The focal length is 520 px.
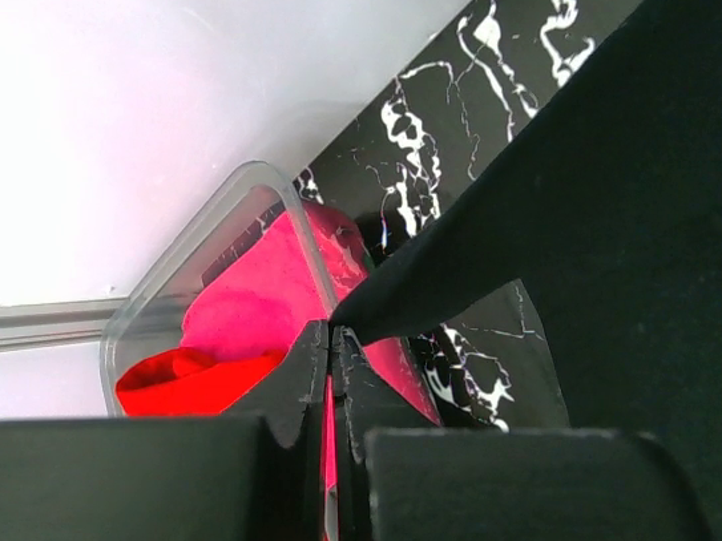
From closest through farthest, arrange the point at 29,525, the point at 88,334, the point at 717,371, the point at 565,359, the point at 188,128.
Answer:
the point at 29,525, the point at 717,371, the point at 565,359, the point at 188,128, the point at 88,334

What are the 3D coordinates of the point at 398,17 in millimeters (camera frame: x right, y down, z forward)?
(22, -148, 303)

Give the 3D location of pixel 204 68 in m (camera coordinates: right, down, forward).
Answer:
(-0.086, -0.111, 0.279)

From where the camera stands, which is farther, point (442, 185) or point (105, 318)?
point (105, 318)

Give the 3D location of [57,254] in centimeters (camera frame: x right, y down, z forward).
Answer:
(-22.8, -1.2, 37.8)

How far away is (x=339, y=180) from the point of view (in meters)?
0.384

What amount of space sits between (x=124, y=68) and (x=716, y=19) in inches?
10.70

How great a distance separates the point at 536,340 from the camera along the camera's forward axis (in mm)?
285

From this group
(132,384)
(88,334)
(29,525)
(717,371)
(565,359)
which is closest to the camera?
(29,525)

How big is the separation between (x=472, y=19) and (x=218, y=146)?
17.8 cm

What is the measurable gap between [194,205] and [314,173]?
95 millimetres

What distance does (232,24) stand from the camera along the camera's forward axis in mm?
261

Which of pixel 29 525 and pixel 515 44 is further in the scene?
pixel 515 44

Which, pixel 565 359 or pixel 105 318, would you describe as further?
pixel 105 318

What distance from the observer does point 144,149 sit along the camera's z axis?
1.040ft

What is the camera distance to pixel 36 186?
0.306 m

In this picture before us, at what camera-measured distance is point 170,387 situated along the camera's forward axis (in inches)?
15.52

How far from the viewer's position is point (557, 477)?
33mm

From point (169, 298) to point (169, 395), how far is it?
0.086 m

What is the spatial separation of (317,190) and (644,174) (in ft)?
0.749

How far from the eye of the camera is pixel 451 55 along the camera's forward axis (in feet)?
1.048

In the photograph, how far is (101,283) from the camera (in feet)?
1.457
